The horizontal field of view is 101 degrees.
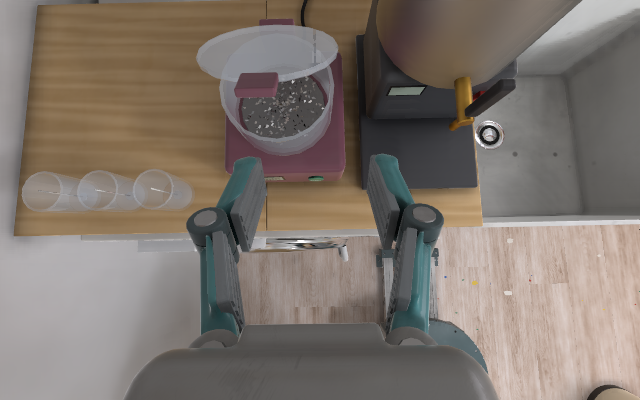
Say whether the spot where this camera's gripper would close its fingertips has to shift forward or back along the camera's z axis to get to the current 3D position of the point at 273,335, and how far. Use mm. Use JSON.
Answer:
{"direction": "back", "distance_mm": 77}

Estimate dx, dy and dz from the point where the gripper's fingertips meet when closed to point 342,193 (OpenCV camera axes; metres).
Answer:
(0.038, -0.004, 0.285)

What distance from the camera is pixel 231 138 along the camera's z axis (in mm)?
345

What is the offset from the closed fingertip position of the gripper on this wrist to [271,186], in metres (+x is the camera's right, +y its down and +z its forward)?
(-0.075, -0.015, 0.287)

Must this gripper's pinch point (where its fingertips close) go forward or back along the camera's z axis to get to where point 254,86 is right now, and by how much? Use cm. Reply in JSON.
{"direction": "forward", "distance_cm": 5.5}

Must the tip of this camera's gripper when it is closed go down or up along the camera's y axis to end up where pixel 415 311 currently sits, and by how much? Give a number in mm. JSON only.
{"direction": "down", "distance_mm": 39}

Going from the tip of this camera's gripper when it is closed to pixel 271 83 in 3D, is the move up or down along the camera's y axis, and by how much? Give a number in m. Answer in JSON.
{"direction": "up", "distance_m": 0.079}

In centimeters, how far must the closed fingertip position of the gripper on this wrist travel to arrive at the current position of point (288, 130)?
22.6

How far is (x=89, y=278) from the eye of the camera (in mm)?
553

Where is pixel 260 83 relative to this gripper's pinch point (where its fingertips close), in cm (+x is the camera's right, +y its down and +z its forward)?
(-4.2, -7.9, 5.8)

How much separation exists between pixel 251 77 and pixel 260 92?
0.066 feet

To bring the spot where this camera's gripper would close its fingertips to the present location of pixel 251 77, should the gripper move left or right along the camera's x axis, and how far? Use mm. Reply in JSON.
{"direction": "left", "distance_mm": 50}

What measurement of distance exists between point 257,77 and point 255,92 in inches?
0.71

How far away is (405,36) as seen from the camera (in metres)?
0.260

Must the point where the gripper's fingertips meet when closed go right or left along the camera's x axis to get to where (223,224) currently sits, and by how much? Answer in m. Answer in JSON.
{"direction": "left", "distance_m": 0.034}

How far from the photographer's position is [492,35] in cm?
21.7

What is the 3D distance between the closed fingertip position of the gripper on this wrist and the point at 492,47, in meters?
0.219

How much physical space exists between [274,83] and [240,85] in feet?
0.081

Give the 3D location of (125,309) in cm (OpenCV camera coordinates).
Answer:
(-47.8, 26.9, 65.1)

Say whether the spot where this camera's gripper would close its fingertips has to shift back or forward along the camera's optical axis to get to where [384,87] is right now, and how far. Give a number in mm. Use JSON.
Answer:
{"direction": "forward", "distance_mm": 186}
